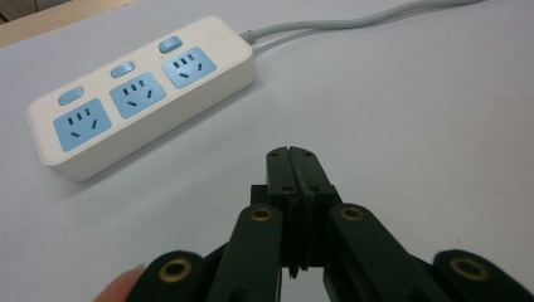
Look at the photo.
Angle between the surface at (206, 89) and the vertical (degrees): 3
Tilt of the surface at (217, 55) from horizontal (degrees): 1
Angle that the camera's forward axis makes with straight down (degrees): 30
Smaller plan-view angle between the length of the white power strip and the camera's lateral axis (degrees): 36
